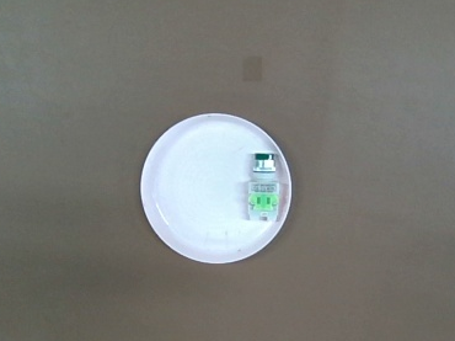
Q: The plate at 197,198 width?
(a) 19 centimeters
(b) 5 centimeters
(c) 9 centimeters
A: a
